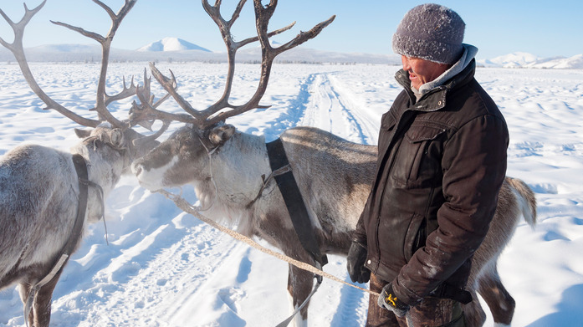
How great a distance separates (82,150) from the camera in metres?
3.41

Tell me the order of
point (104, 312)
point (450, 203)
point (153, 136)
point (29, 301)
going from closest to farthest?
point (450, 203)
point (29, 301)
point (104, 312)
point (153, 136)

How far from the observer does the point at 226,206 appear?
3.16 meters

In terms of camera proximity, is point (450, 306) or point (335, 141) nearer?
point (450, 306)

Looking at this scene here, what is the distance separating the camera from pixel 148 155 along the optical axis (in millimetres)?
3239

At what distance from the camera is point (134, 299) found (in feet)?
11.2

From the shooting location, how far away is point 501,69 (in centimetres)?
6079

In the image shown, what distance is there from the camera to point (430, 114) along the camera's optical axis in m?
1.59

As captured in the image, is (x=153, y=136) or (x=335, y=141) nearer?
(x=335, y=141)

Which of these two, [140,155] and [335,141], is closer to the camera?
[335,141]

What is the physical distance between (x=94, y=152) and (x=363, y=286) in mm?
2984

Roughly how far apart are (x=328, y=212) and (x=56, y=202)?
2151 mm

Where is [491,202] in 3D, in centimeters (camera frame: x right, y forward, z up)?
(79, 142, -15)

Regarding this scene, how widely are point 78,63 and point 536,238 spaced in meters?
65.2

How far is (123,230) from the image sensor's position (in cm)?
476

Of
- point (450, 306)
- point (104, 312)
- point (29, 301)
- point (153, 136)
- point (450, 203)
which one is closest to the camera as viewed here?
point (450, 203)

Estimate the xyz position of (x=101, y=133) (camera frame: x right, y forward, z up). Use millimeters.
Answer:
(-1837, 3520, 292)

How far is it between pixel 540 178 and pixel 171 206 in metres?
6.22

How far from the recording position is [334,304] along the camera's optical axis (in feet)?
11.3

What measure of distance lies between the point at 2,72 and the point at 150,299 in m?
34.7

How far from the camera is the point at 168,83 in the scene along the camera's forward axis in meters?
3.50

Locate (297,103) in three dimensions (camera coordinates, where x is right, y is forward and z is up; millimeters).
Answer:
(234, 14371, 2385)

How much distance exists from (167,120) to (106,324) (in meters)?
2.03
